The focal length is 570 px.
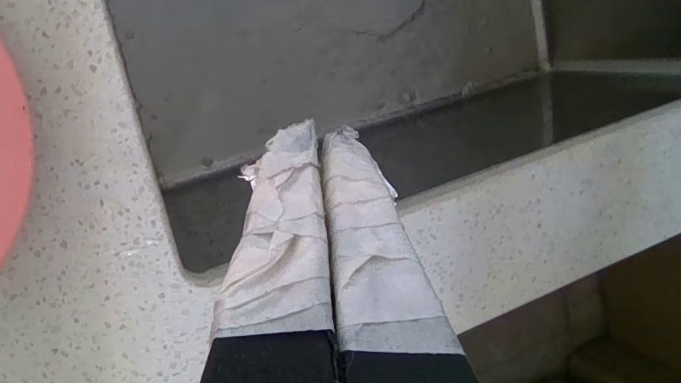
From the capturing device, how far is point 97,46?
0.276 meters

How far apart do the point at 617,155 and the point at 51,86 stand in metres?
0.388

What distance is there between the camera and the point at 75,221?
11.11 inches

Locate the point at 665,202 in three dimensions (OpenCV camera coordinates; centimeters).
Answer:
(24.6, 0.8, 47.5)

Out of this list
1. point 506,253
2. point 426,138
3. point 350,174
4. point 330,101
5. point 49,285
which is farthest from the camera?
point 330,101

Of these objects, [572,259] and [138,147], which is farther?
[572,259]

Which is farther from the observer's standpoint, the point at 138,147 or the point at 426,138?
the point at 426,138

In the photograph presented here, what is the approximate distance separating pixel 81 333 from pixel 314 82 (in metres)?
0.353

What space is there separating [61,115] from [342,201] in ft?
0.749

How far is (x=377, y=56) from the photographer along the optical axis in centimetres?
59.7

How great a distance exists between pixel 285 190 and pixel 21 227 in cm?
23.1

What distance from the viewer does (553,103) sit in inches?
21.49

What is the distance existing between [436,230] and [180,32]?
296 mm

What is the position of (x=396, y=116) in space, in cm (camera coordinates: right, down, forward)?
(5.7, -7.8, 60.4)

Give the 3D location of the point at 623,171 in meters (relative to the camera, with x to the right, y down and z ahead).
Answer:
(0.205, -0.015, 0.450)

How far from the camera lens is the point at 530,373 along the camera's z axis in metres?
1.506

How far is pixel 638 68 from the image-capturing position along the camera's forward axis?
1.938 ft

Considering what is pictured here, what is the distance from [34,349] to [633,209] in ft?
1.386

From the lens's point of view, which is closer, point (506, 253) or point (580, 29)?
point (506, 253)

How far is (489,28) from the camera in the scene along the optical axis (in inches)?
25.48

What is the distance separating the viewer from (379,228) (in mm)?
93

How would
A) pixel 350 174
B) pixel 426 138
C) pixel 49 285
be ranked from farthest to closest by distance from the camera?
pixel 426 138 → pixel 49 285 → pixel 350 174

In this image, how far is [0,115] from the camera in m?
0.242
